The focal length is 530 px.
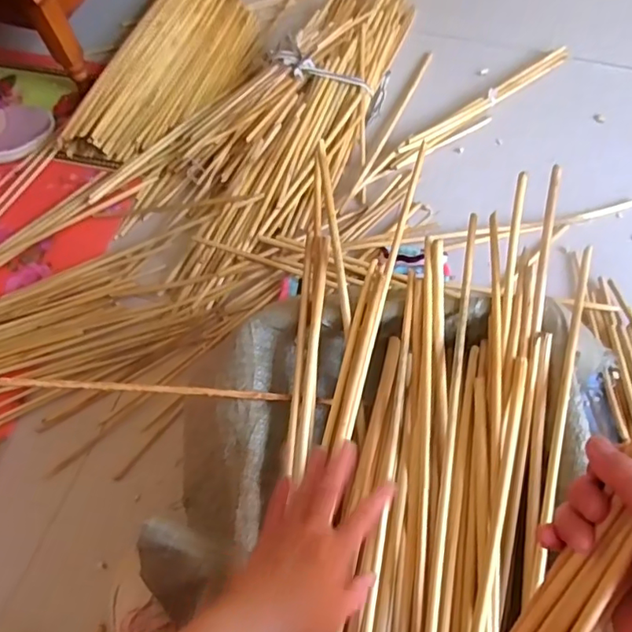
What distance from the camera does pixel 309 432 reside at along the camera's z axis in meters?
0.504

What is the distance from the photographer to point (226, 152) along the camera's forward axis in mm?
1045

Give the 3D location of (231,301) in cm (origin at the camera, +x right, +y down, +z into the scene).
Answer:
(-14.3, -2.2, 92.2)

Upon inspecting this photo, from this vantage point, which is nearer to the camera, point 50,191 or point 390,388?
point 390,388

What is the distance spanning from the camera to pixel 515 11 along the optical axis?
1233mm

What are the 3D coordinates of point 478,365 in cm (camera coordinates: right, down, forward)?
(17.0, 5.3, 54.9)

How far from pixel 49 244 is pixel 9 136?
0.285 m

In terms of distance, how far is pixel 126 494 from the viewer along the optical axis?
0.795m

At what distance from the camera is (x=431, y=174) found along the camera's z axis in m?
1.044

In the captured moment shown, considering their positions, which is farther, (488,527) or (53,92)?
(53,92)

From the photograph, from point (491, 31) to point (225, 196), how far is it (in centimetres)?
71.0

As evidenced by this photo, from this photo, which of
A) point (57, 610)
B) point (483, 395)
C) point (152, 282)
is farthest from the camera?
point (152, 282)

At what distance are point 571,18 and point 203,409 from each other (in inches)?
47.55

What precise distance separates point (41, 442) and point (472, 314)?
0.685 metres

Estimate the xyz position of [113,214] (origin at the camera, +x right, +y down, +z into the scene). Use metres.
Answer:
(-0.385, -0.190, 1.052)

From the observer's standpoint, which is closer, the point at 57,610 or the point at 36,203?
the point at 57,610

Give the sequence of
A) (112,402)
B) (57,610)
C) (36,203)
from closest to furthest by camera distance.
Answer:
1. (57,610)
2. (112,402)
3. (36,203)

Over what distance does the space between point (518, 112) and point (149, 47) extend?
76.6 cm

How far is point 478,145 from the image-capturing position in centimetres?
105.3

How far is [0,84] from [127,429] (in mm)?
878

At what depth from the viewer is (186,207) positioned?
1.041 meters

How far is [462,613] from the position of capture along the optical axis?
425 mm

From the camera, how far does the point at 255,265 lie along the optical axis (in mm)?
933
